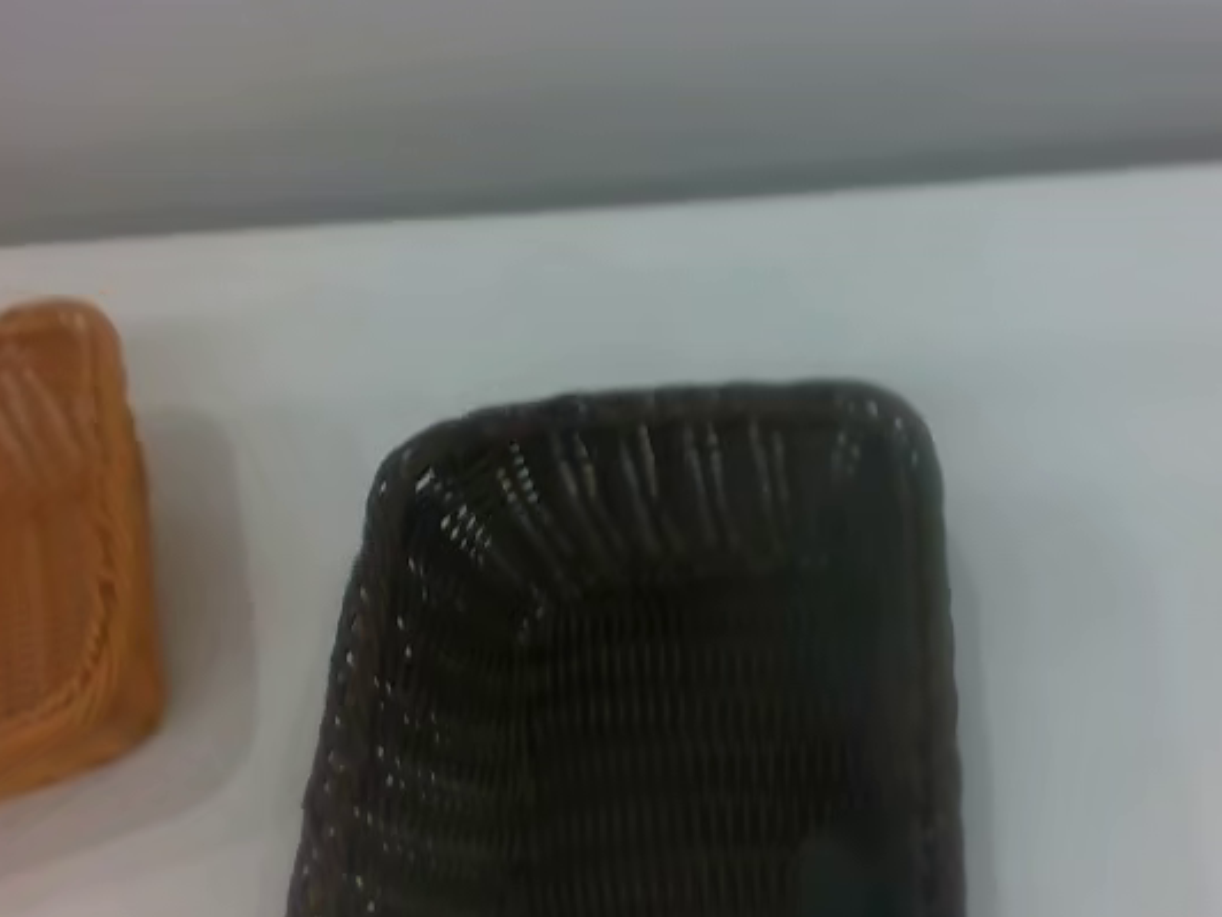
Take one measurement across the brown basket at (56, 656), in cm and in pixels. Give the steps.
Actual span ≈ 20.7 cm
Edge pixels: (57, 302), (57, 780)
Span in pixels = 780 − 302 = 478 px
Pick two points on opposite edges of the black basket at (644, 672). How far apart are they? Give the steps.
Actual span ≈ 20.2 cm
Edge pixels: (319, 741), (953, 743)
Span in pixels = √((953 − 319)² + (743 − 741)²) = 634 px
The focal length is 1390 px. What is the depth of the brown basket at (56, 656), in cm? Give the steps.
Depth = focal length × actual span / span in pixels = 1390 × 20.7 / 478 = 60.2 cm
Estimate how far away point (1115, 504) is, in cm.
55.2
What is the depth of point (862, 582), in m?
0.54
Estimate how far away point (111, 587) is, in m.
0.52
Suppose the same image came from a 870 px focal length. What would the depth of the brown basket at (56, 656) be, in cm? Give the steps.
Depth = focal length × actual span / span in pixels = 870 × 20.7 / 478 = 37.7 cm
